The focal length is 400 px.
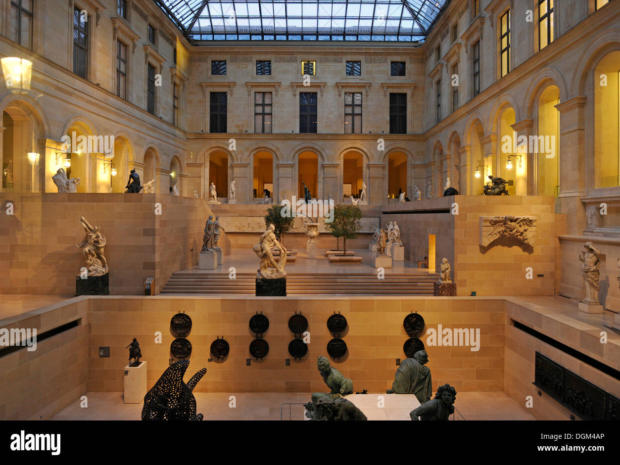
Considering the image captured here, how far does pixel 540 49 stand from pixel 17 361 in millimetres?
20896

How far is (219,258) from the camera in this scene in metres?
17.8

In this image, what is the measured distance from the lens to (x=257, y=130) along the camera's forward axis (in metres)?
34.1

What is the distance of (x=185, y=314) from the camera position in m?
10.7

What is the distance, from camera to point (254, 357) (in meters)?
10.7

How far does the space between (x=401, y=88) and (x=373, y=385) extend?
29025 millimetres

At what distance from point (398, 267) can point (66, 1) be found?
768 inches

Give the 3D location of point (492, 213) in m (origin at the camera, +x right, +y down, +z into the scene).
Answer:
(6.17, -0.63, 13.57)

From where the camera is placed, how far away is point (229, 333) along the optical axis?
1077cm

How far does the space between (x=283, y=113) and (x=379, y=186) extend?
1024cm

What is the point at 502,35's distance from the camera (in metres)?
20.4

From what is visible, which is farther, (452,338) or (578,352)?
(452,338)

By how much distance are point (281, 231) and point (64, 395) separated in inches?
528

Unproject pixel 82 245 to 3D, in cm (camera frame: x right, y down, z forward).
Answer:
(-738, 43, 1293)

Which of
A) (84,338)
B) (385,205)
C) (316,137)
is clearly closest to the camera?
(84,338)

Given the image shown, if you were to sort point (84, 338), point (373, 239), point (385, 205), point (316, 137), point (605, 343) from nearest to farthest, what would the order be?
point (605, 343) → point (84, 338) → point (373, 239) → point (385, 205) → point (316, 137)

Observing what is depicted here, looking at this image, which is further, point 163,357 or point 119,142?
point 119,142

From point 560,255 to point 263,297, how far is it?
10294 millimetres

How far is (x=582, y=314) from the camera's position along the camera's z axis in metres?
10.5

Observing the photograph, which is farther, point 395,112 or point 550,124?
point 395,112

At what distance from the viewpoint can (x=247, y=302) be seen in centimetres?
1079

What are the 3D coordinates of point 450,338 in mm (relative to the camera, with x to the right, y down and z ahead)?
(3797, 2878, 10870)

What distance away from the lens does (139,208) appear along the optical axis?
13546 millimetres
